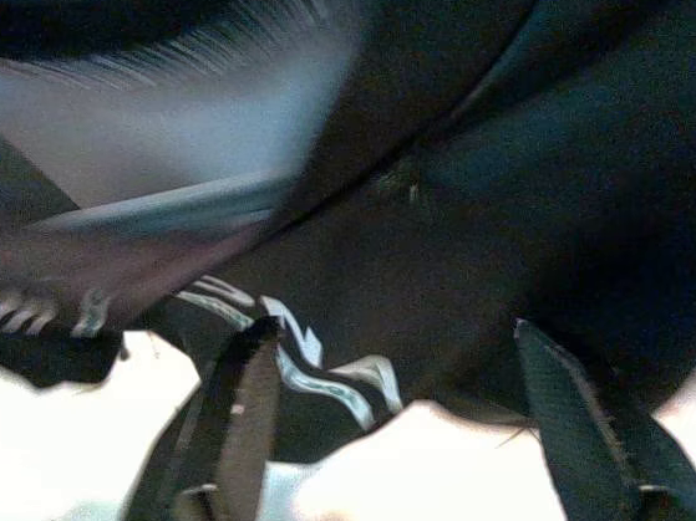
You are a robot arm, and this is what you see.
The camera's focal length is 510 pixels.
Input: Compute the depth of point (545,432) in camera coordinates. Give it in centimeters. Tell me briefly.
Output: From the lens, point (545,432) is about 9.4cm away.
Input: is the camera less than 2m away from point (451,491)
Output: yes
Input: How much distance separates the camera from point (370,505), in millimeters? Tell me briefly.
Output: From the viewpoint of this photo, point (370,505) is 860mm away.
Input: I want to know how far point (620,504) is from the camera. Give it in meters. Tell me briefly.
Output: The range from the camera to point (620,504) is 0.068m.
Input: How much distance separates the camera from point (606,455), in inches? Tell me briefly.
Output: The depth of point (606,455) is 2.8in.
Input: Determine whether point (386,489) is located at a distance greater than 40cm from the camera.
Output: yes
